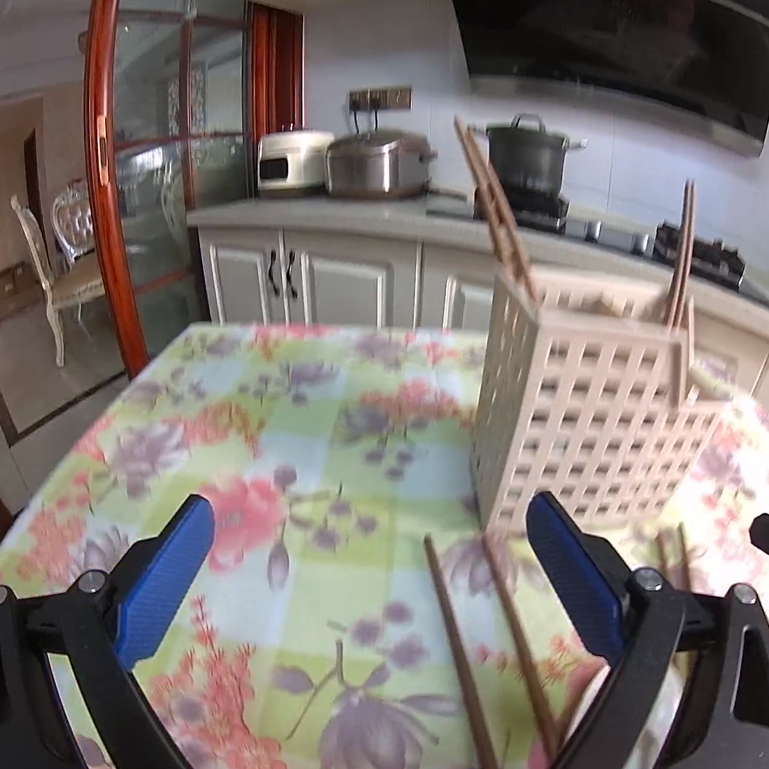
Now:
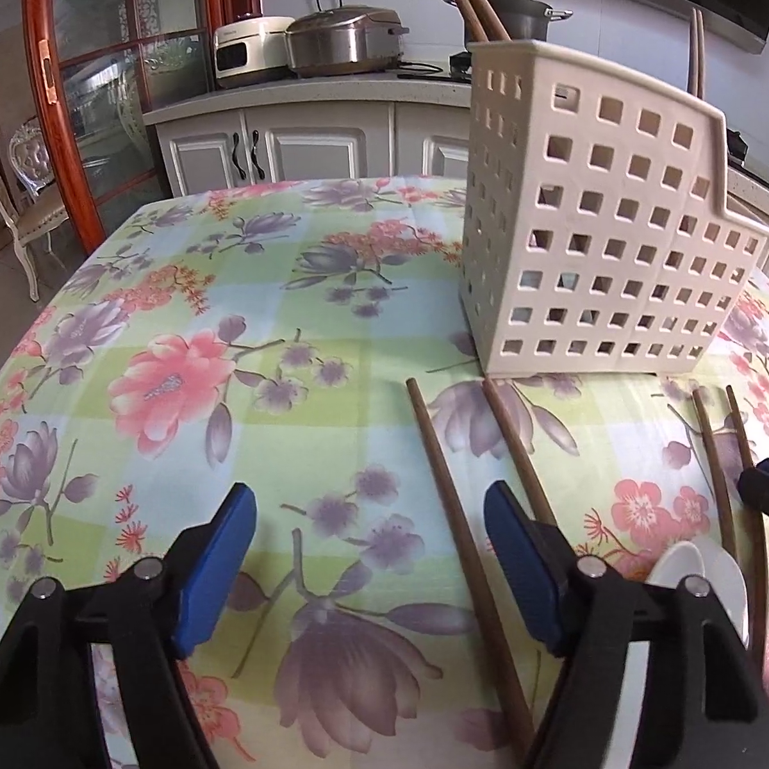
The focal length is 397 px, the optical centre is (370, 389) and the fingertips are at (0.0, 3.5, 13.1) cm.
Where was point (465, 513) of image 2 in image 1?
[461, 635]
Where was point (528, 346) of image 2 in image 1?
[517, 514]
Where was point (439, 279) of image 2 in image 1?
[455, 445]
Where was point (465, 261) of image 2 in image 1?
[475, 439]
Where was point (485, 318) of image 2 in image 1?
[487, 492]
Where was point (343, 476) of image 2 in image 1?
[374, 604]
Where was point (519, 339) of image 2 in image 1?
[511, 511]
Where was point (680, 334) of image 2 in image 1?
[643, 495]
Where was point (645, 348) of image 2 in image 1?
[614, 508]
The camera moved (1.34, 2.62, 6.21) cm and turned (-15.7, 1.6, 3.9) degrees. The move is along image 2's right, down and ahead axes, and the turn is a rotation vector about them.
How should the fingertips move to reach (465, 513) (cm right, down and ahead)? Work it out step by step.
Match in image 1: (461, 635)
Lens distortion: too large to triangulate
Depth ≈ 14.4 cm
Right of the camera ≈ 3.6 cm
Down from the camera ≈ 4.7 cm
Offset = (right, down, depth) - fingertips = (3.6, 4.7, 14.4) - (0.0, 3.5, 13.1) = (3.6, 1.2, 1.3) cm
Is that point where the fingertips would close? maybe
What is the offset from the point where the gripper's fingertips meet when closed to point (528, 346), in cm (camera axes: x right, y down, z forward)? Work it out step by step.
Match in image 1: (517, 514)
Lens distortion: too large to triangulate
Depth ≈ 16.8 cm
Right of the camera ≈ 7.1 cm
Down from the camera ≈ -2.0 cm
Offset = (right, down, depth) - fingertips = (7.1, -2.0, 16.8) - (0.0, 3.5, 13.1) = (7.1, -5.5, 3.7) cm
Is that point where the fingertips would close? no
